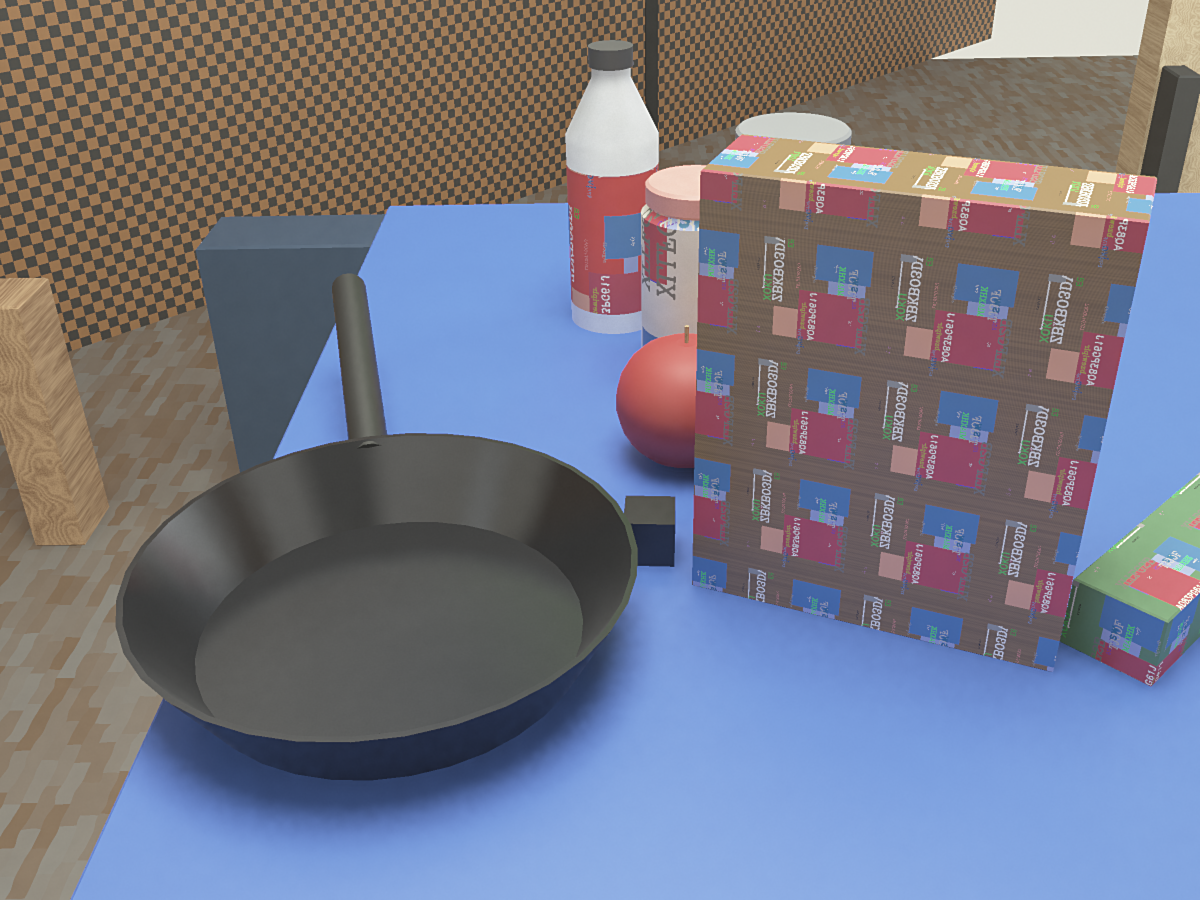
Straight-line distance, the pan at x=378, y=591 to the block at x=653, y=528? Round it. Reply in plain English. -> 0.14m
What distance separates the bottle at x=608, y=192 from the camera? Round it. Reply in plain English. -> The bottle at x=608, y=192 sits about 0.84m away.
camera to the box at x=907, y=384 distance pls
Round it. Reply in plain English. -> Estimated at 0.53m.
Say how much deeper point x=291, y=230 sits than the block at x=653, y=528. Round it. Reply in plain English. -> It's 1.40m deeper.
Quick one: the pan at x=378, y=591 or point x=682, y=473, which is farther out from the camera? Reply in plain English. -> I'd go with point x=682, y=473.
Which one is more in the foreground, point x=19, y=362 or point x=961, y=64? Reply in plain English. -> Point x=19, y=362 is nearer.
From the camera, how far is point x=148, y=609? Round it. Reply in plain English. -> Point x=148, y=609 sits about 0.58m away.
